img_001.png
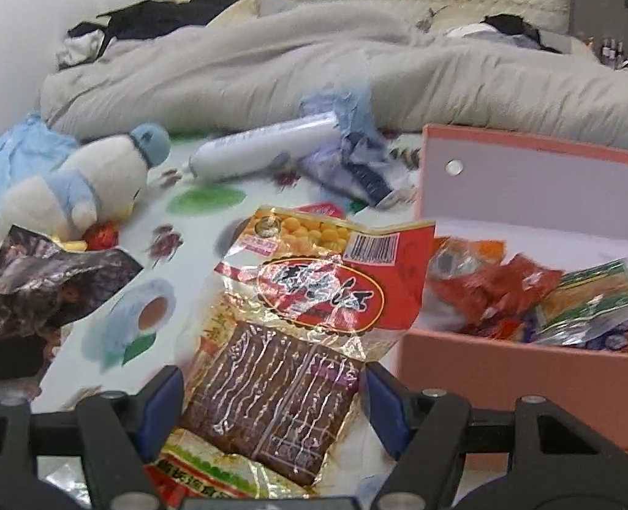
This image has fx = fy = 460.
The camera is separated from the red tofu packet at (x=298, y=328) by 15.7cm.
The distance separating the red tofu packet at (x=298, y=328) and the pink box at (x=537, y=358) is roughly 13.0cm.
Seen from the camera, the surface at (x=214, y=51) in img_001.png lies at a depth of 80.8cm.
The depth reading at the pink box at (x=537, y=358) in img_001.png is 20.5cm.
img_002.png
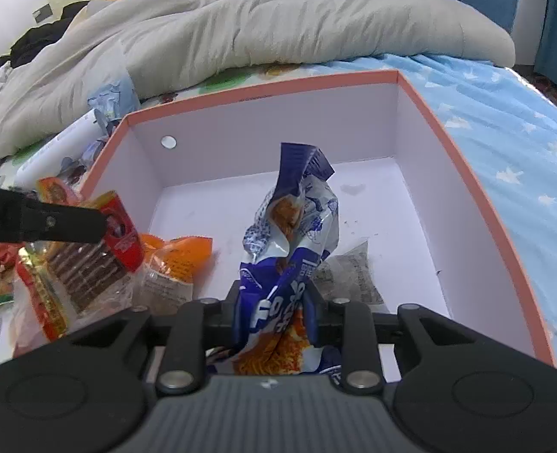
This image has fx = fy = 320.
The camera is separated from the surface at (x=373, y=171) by 35.5cm.
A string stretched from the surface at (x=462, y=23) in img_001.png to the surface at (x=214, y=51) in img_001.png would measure 115.4cm.
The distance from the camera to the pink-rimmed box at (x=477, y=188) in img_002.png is 17.1cm.
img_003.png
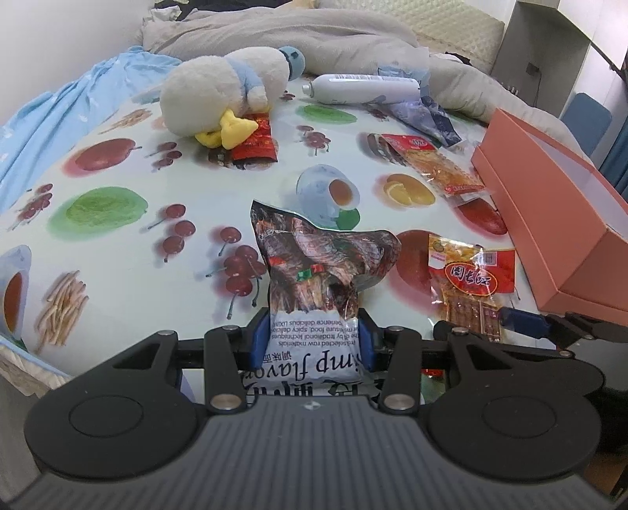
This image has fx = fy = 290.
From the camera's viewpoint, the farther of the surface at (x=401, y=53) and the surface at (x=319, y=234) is the surface at (x=401, y=53).
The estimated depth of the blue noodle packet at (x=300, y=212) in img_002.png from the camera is 14.0cm.
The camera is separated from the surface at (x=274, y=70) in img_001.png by 78.5cm.
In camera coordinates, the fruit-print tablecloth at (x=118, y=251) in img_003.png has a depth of 19.6cm.
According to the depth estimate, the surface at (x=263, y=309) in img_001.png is 16.3cm from the camera.
